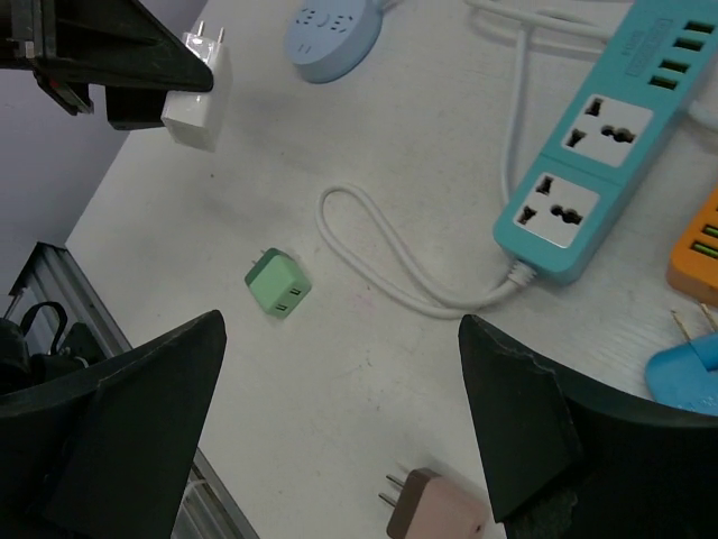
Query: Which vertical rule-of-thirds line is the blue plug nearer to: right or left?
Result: Right.
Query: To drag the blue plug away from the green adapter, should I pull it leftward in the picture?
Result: No.
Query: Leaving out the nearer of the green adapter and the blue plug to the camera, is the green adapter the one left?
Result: Yes.
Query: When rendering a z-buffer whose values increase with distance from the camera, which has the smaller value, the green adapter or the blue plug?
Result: The blue plug.
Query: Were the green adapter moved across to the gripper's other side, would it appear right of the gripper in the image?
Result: Yes.
